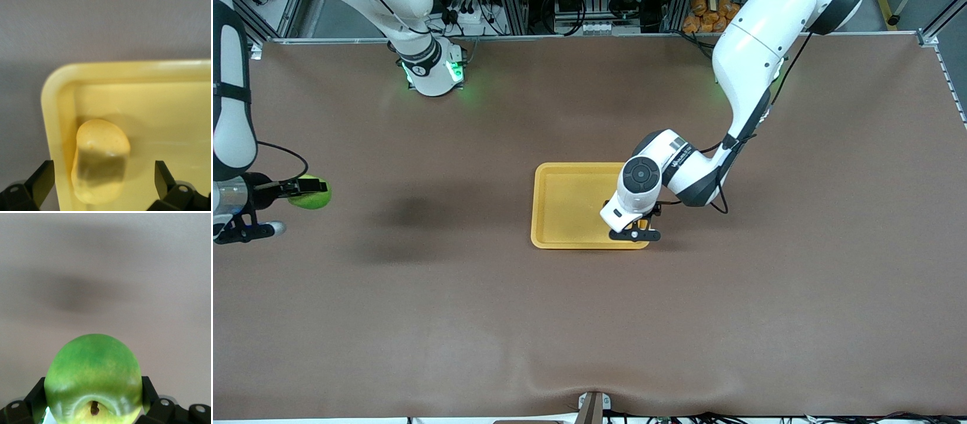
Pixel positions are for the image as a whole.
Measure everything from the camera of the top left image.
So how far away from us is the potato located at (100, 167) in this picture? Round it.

0.18m

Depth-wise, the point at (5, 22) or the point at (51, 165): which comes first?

the point at (51, 165)

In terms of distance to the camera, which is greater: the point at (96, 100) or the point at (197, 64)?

the point at (96, 100)

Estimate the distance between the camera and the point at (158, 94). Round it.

0.19m

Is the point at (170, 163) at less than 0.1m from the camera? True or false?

false

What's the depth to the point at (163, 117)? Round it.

0.19m

